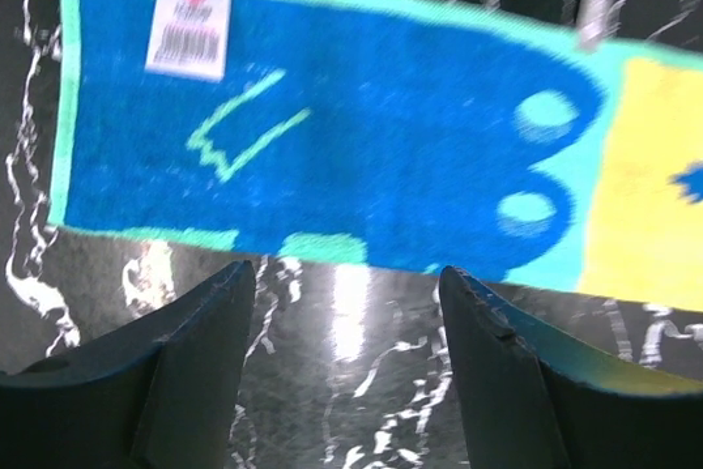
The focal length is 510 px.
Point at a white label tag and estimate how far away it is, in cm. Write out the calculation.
Location: (190, 26)
Endpoints: (153, 23), (228, 34)
Apparent size = √((228 − 153)² + (34 − 23)²) = 76 px
Actual size ≈ 3.4 cm
Distance = focal length × actual size / apparent size = 510 × 3.4 / 76 = 22.8 cm
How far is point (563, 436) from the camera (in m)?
0.07
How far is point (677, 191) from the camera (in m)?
0.28
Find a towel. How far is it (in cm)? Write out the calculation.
Location: (256, 111)
Endpoints: (399, 268), (435, 0)
Apparent size = √((435 − 399)² + (268 − 0)²) = 270 px
Actual size ≈ 13.5 cm
Distance = focal length × actual size / apparent size = 510 × 13.5 / 270 = 25.5 cm
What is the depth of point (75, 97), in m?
0.23
